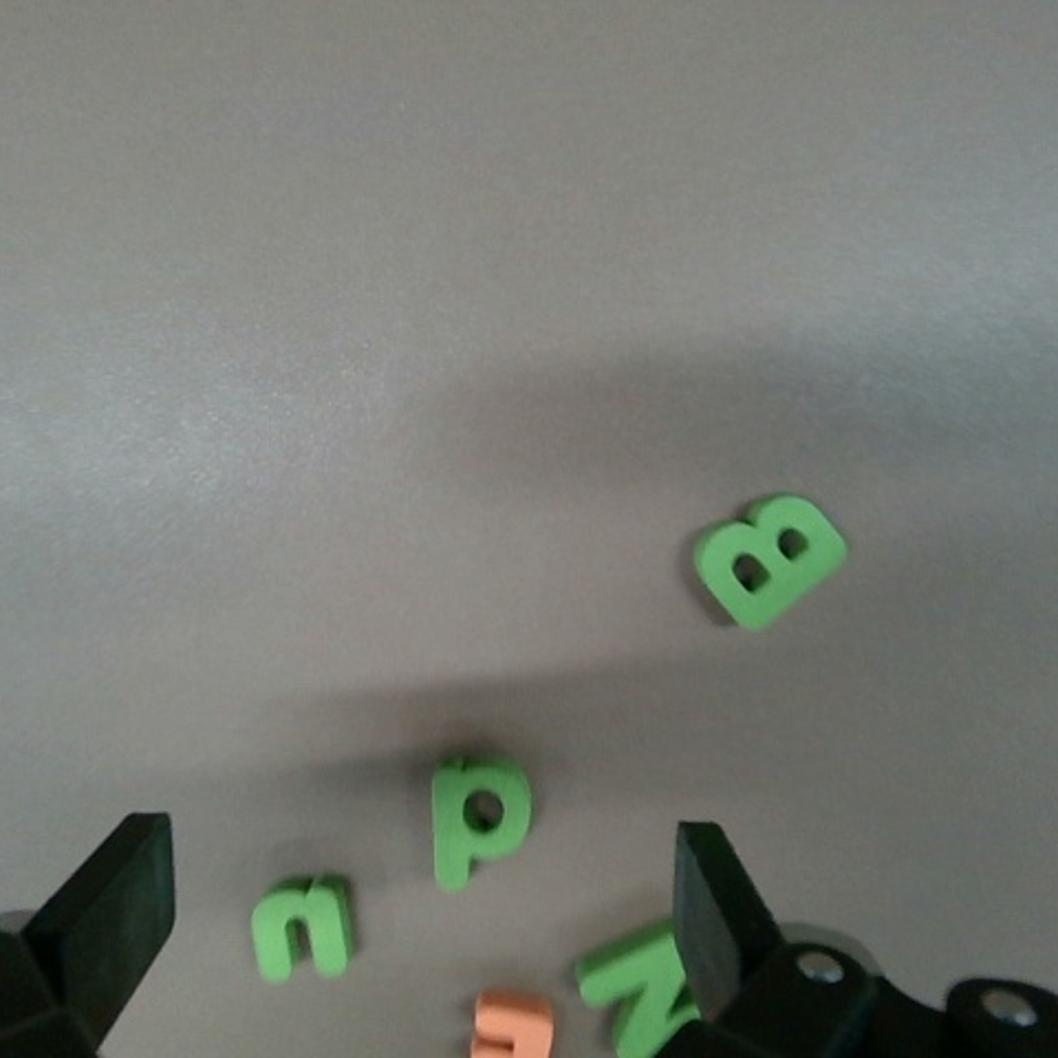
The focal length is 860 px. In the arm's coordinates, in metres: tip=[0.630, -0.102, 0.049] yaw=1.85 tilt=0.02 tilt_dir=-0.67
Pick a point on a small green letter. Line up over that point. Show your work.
Small green letter: pixel (463, 836)
Where the gripper would land: (441, 769)
Gap right in the image ≈ 0.005 m
Gap up in the image ≈ -0.017 m
Image right, in the arm's axes = (cos(yaw), sin(yaw)) = (cos(1.85), sin(1.85)) = (-0.276, 0.961)
Image up, in the arm's axes = (-sin(yaw), cos(yaw)) = (-0.961, -0.276)
Move = gap right × image right + gap up × image up = 0.005 × (-0.276, 0.961) + (-0.017) × (-0.961, -0.276) = (0.015, 0.009) m
Target = tip + move = (0.630, -0.102) + (0.015, 0.009) = (0.645, -0.093) m
Length of the move = √(0.015² + 0.009²) = 0.017 m
Lined up before the move (within 0.02 m)? 0.017 < 0.02, so yes
